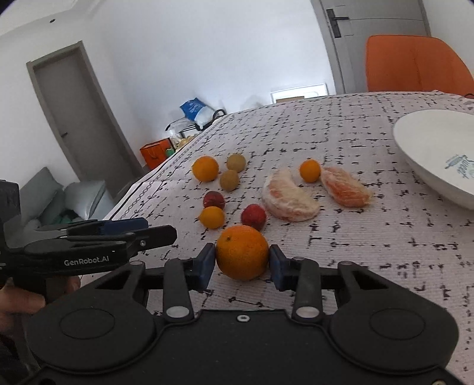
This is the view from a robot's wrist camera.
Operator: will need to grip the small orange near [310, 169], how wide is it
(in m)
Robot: 0.026
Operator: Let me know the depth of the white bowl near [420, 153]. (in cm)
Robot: 18.8
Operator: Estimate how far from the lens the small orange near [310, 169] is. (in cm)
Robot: 23.1
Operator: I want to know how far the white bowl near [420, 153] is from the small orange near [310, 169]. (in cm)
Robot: 13.7
